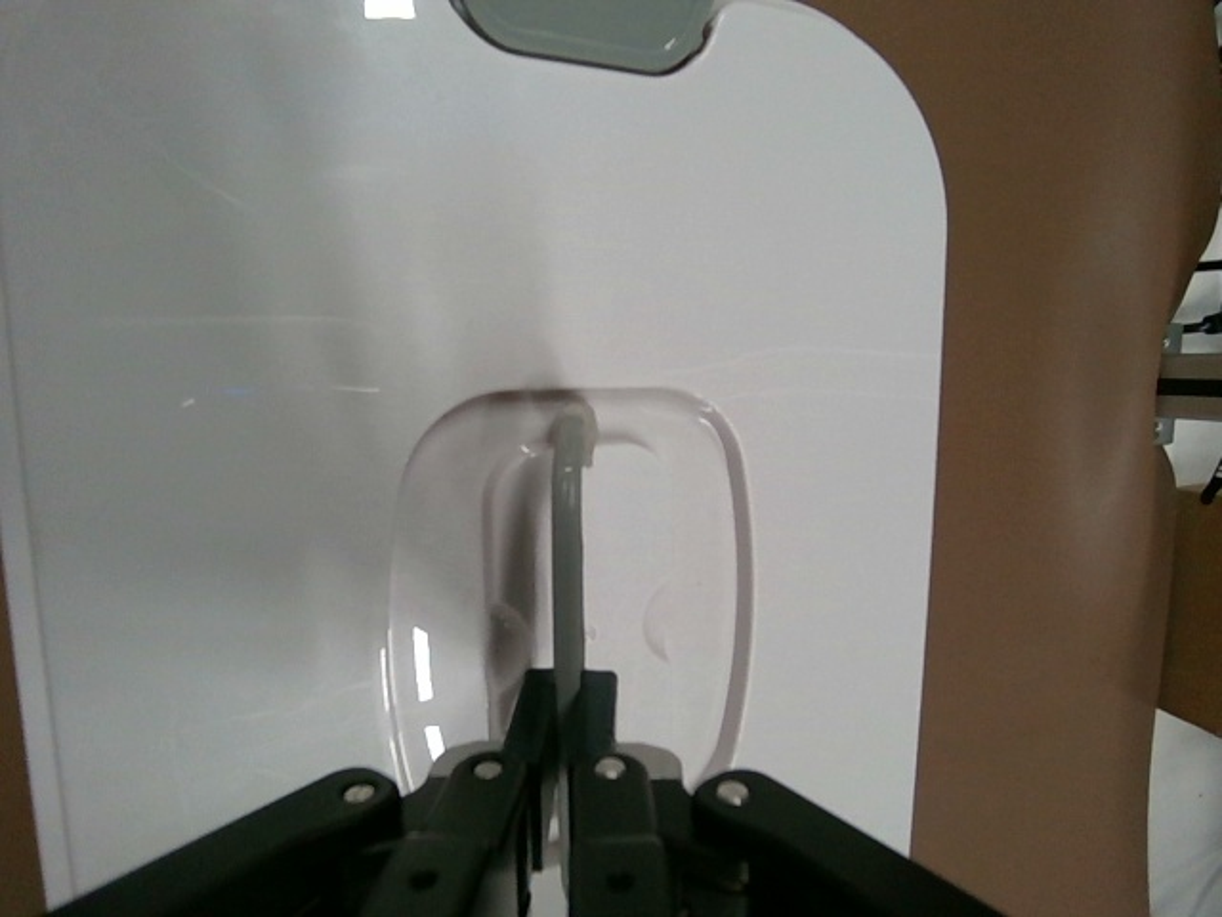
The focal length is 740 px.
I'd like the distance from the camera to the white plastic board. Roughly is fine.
18 centimetres

